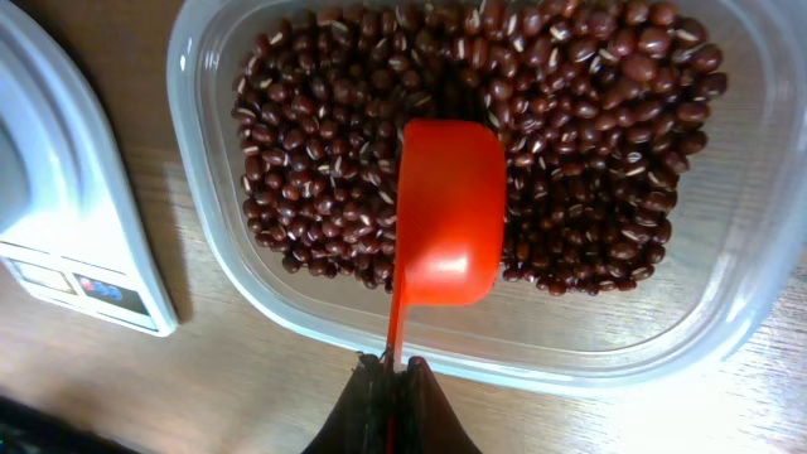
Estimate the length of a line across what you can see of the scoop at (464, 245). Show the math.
Physical size ≈ 2.7 cm
Edge pixels: (396, 240), (501, 249)
Apparent size = sqrt((501 - 396)^2 + (249 - 240)^2) = 105 px
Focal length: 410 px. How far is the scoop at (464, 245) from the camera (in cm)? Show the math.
Distance from the camera = focal length * physical size / apparent size = 410 * 2.7 / 105 = 10.5 cm
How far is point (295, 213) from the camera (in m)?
0.14
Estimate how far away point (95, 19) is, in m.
0.21
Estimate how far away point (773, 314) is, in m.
0.16
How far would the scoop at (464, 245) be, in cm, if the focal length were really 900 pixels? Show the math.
Distance from the camera = focal length * physical size / apparent size = 900 * 2.7 / 105 = 23.1 cm
